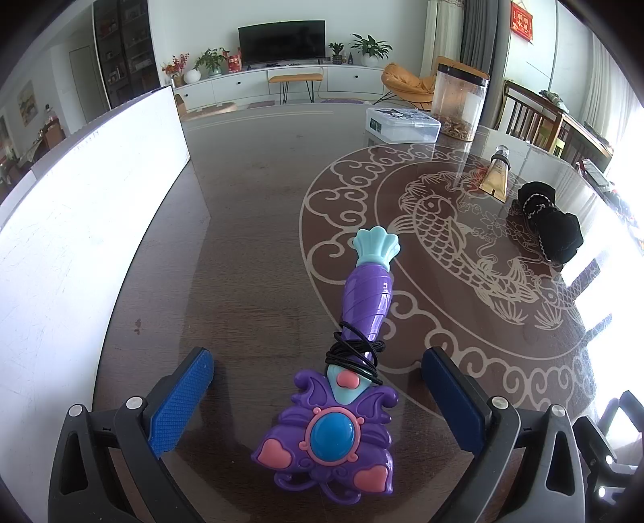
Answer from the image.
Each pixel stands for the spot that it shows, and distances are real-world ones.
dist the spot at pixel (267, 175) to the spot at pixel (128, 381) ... 20 cm
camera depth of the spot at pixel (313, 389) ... 9 cm
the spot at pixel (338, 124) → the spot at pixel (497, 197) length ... 23 cm
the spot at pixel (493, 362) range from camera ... 11 cm
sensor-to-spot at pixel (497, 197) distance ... 20 cm
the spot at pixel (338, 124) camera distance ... 29 cm
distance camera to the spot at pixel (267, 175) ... 21 cm
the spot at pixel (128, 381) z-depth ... 10 cm
